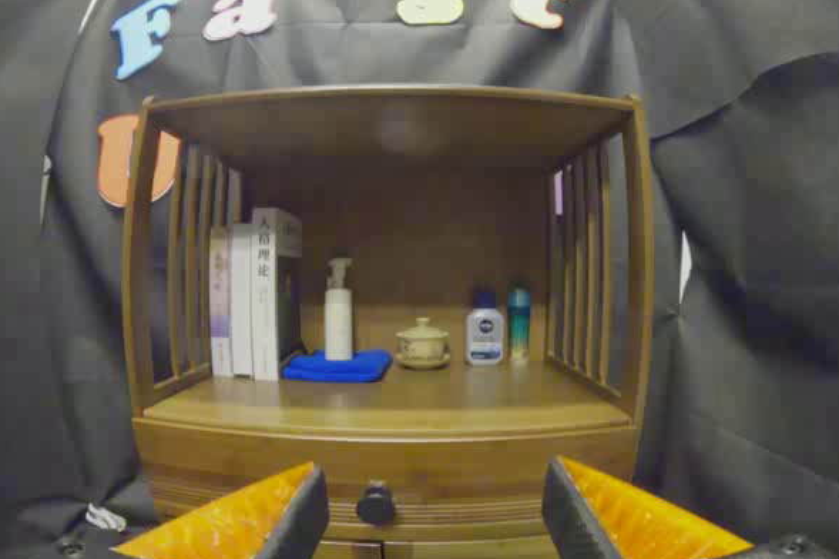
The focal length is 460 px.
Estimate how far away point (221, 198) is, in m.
0.633
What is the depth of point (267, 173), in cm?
73.0
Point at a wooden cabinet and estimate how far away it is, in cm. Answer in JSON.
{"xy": [383, 438], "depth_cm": 41.8}
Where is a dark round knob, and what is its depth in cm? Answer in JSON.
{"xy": [378, 504], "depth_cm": 38.2}
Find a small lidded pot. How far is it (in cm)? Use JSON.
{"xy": [422, 345], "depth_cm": 69.0}
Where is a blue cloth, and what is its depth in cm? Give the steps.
Location: (339, 368)
Endpoints: (285, 365), (391, 365)
Span in pixels = 391 - 285 = 106 px
Actual span ≈ 15.3 cm
Distance from the camera = focal length · actual span / span in pixels = 460 · 15.3 / 106 = 66.4 cm
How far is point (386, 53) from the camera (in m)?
1.027
